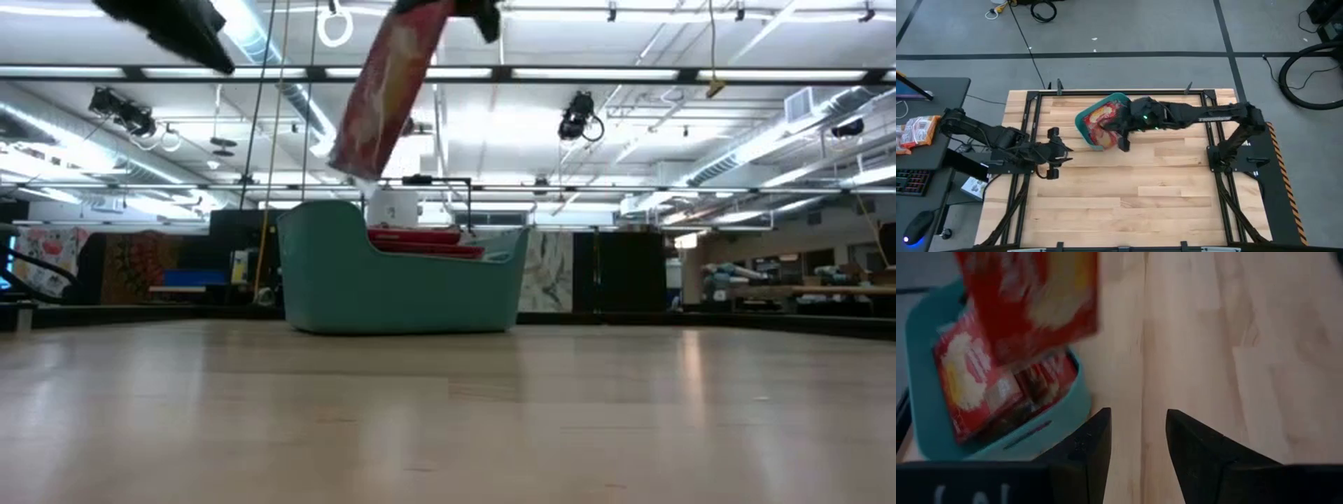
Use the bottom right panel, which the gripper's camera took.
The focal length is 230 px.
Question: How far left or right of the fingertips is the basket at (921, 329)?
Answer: 28.4 cm left

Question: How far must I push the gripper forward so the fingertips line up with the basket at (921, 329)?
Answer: 21.3 cm

